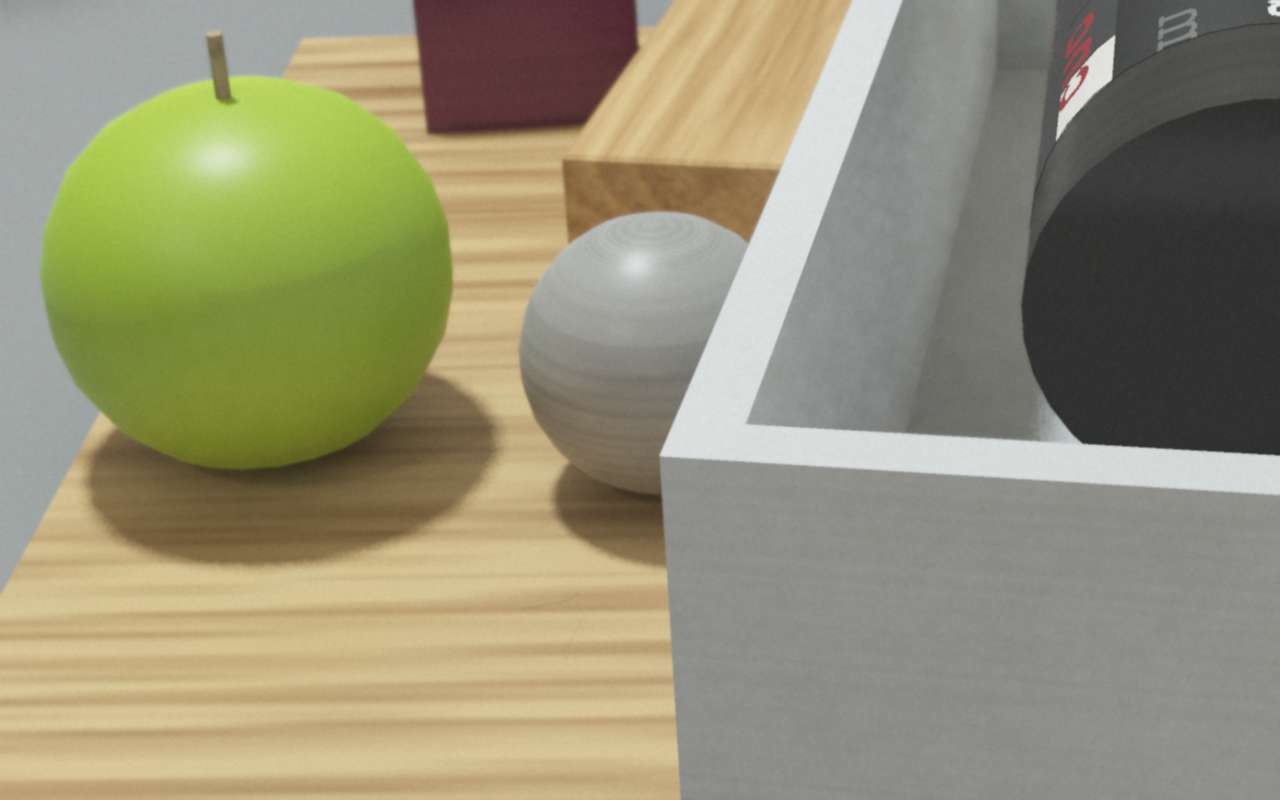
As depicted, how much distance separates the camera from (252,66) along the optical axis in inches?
21.38

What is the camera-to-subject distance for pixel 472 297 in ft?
1.397

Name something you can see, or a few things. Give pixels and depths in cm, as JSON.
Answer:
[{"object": "ball", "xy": [624, 338], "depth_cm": 33.5}]

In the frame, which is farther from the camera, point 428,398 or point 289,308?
point 428,398

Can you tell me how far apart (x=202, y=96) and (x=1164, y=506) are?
19.3cm

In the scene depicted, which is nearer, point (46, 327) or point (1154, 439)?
point (1154, 439)

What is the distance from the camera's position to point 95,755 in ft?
1.016

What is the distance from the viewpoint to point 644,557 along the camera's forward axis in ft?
1.132

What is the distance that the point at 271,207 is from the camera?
34.0 centimetres

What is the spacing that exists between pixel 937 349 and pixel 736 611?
17.1 cm

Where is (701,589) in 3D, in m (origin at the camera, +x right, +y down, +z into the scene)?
(0.006, 0.018, 0.227)

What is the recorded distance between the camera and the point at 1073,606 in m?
0.219

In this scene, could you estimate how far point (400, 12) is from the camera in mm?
571

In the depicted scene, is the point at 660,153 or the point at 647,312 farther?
the point at 660,153

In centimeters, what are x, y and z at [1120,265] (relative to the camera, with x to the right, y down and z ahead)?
(4.8, -1.3, 23.3)

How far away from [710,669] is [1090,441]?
4.9cm

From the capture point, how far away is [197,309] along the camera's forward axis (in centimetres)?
33.9

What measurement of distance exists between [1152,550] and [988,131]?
269 millimetres
